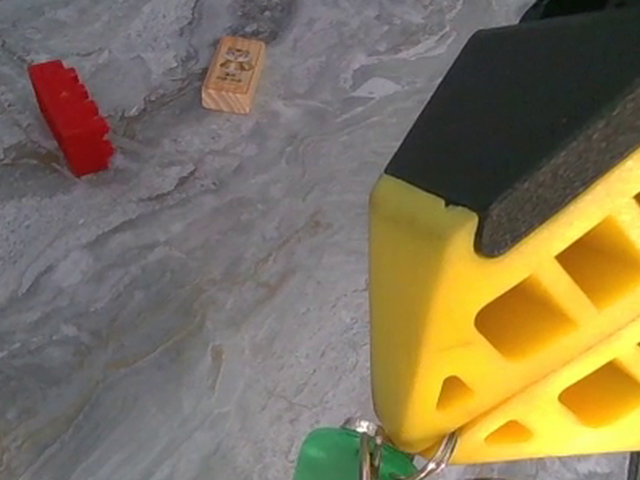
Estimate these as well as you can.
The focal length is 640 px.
What's the front-to-back distance from pixel (635,67) to pixel (193,97), relative to the camera in m?
0.355
Between pixel (18,89) and pixel (448,270), what's closest to the camera?
pixel (448,270)
From where this photo was taken, how far away is pixel (417,67) in m?
0.465
